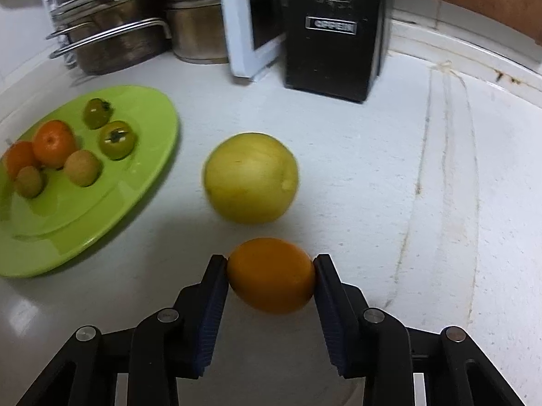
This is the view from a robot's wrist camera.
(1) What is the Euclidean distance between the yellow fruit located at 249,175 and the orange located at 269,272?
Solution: 4.8 centimeters.
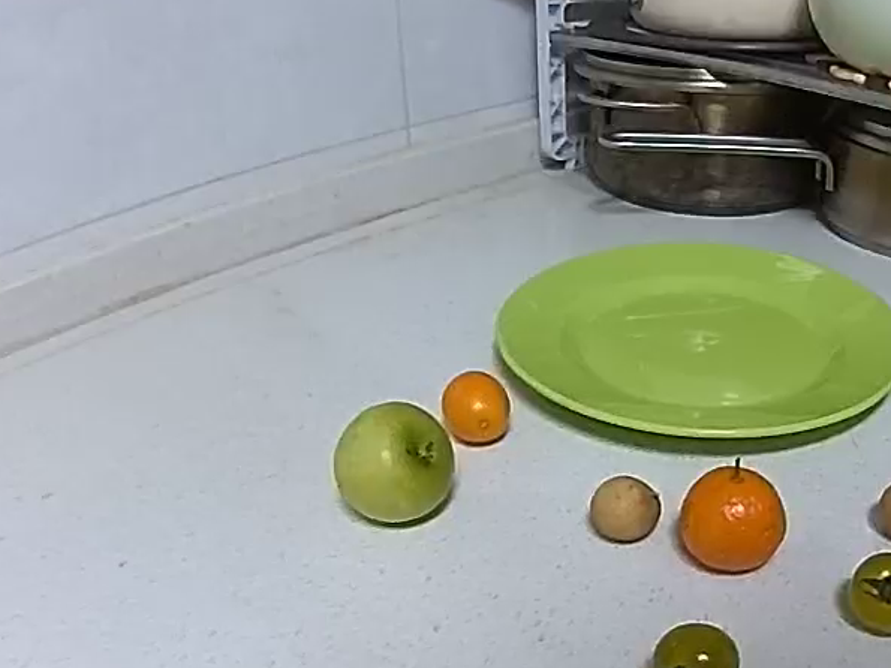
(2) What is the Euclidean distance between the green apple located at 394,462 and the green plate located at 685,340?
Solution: 21.0 centimeters.
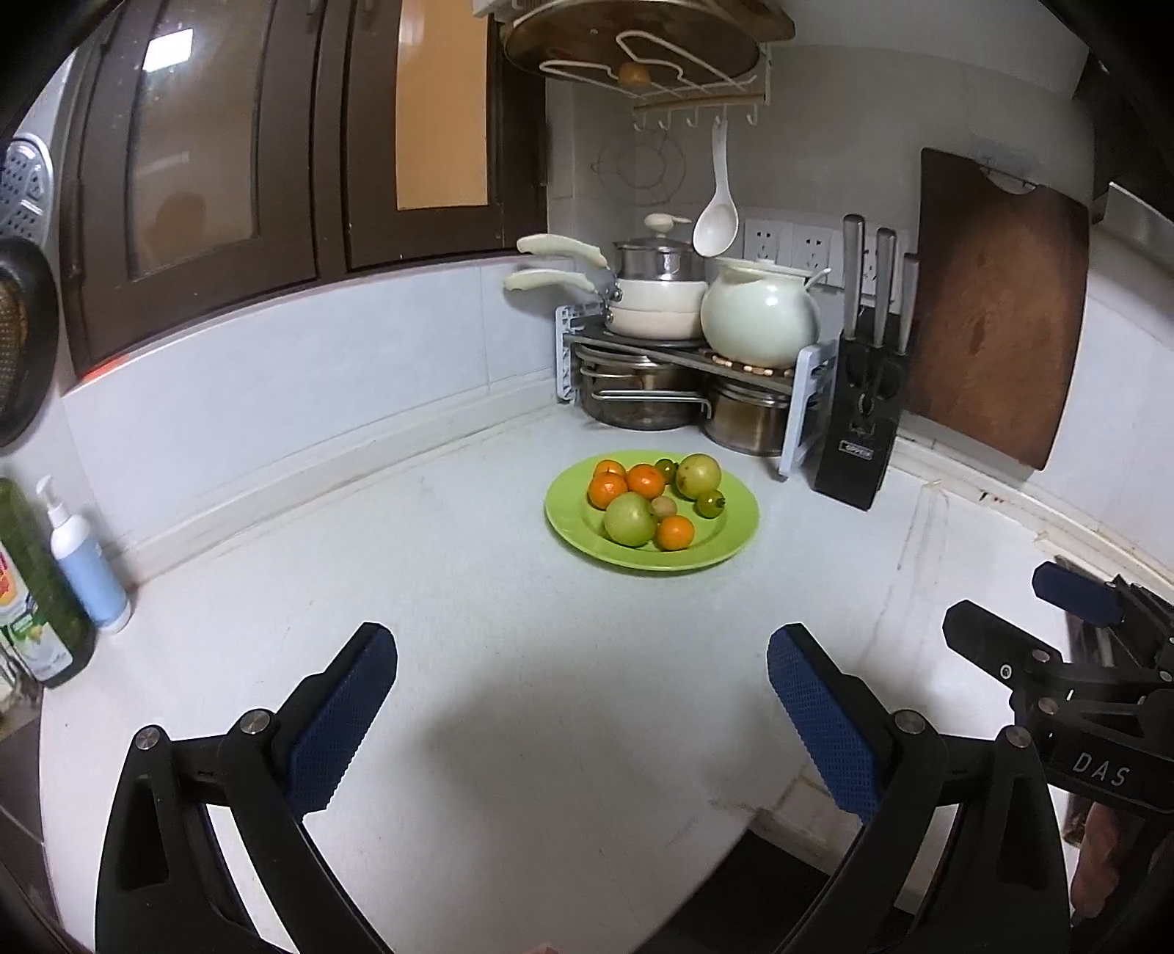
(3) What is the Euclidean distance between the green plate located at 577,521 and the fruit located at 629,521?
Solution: 6.5 centimeters.
